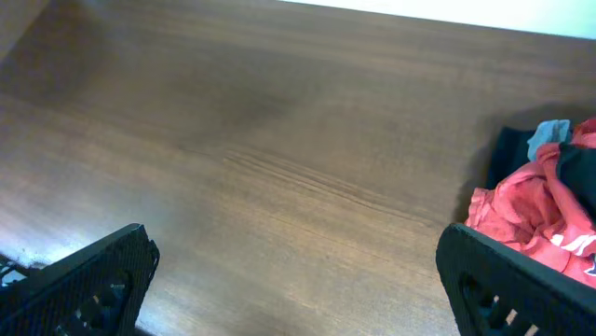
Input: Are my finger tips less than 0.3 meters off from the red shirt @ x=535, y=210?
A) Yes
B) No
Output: B
